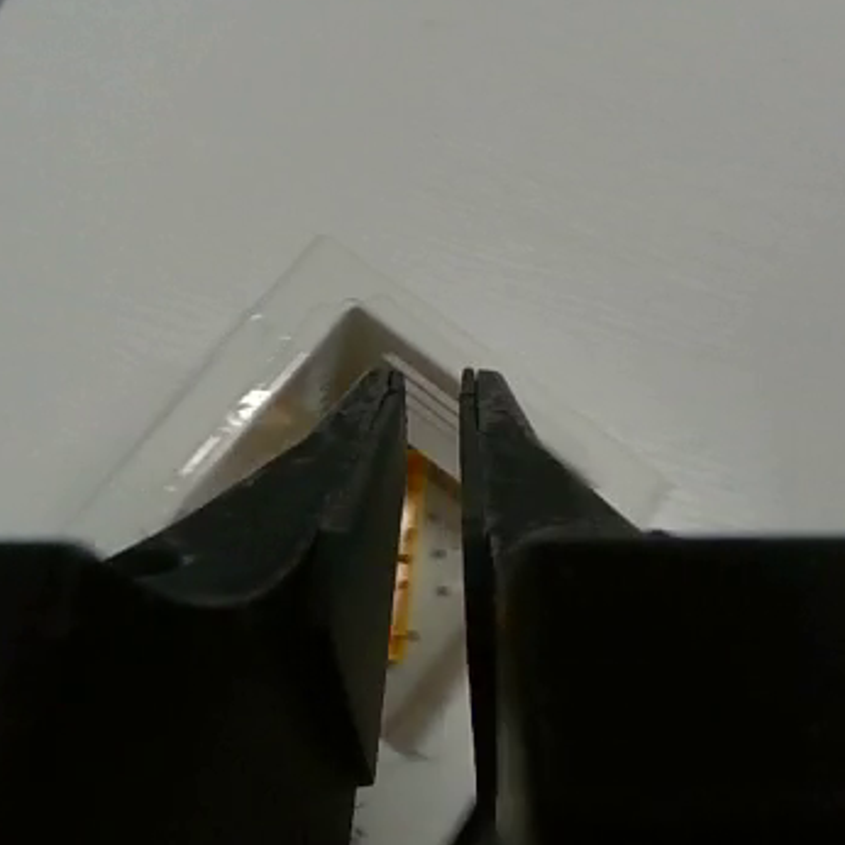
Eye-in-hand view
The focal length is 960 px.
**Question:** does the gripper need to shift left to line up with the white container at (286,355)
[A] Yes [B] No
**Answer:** [A]

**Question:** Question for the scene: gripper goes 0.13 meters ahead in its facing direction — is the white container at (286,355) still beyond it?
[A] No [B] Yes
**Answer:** [A]

